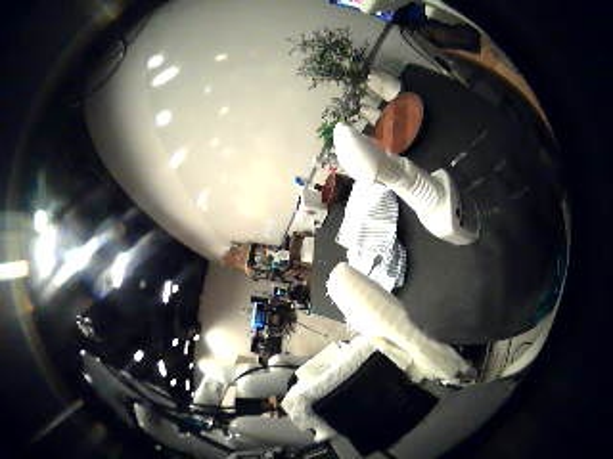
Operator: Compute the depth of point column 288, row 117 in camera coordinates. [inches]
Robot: 27.3 inches.
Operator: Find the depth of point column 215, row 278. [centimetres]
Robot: 539.9 centimetres.
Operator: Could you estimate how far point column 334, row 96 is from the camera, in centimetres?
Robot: 55.2 centimetres.
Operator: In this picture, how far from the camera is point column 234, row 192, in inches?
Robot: 52.5 inches.
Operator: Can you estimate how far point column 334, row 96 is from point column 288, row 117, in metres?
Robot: 0.278 metres.
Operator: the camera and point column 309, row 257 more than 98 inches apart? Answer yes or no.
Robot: No.
